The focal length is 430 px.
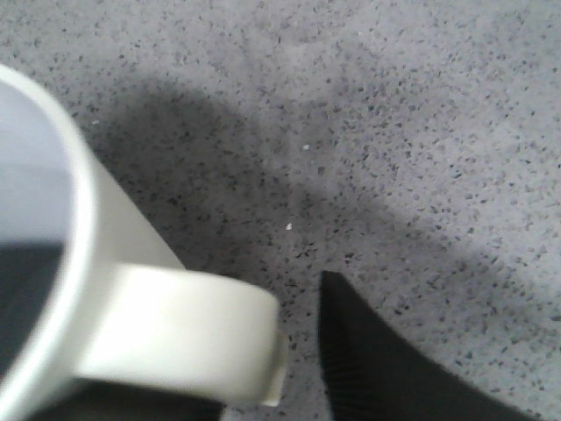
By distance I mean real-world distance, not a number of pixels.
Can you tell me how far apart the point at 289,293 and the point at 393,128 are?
0.08 metres

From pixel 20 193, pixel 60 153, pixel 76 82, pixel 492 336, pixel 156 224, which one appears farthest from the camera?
pixel 76 82

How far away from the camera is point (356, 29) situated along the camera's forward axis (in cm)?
20.1

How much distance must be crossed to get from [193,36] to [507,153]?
0.15 metres

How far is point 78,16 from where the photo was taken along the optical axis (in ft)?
0.68

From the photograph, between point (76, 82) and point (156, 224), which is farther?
point (76, 82)

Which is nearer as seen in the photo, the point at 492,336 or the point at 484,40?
the point at 492,336

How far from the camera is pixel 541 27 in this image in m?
0.20

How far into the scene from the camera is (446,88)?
18.9 cm

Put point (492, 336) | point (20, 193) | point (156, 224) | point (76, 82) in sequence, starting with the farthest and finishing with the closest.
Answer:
1. point (76, 82)
2. point (156, 224)
3. point (492, 336)
4. point (20, 193)

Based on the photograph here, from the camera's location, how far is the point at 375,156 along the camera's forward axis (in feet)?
0.58

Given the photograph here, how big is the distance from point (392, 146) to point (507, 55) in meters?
0.07

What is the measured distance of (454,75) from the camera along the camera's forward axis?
19.1cm

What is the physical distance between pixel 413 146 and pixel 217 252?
0.09 meters

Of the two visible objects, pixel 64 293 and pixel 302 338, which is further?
pixel 302 338

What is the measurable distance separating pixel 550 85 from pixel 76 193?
19.5cm

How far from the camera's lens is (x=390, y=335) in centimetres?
8.2

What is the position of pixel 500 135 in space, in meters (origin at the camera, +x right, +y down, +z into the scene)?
(0.092, -0.027, 0.179)

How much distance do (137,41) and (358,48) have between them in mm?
101

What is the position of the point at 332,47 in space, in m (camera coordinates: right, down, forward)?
(0.025, -0.069, 0.197)

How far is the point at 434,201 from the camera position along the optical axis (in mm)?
170

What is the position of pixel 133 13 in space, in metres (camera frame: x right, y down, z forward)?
(-0.068, -0.088, 0.206)

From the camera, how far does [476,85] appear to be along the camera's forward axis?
188 millimetres
